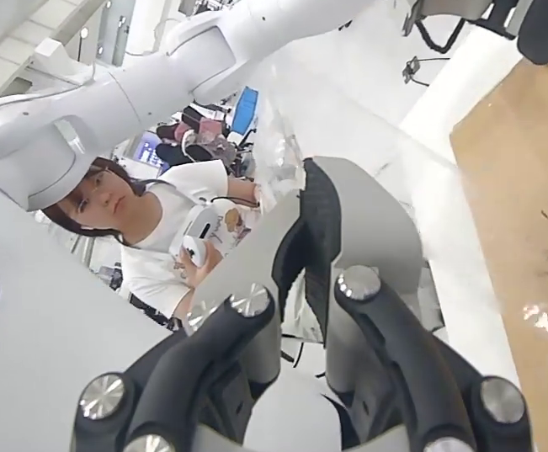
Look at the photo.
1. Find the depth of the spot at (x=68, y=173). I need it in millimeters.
Its depth is about 533 mm.
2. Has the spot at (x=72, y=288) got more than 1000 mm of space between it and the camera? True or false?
False
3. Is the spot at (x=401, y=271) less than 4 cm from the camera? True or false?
False
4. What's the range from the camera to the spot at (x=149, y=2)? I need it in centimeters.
About 587.4 cm.
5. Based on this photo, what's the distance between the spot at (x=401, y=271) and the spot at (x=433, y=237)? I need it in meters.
Approximately 0.533 m.
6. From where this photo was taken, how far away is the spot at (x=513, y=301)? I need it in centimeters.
I'd say 25.2 cm.
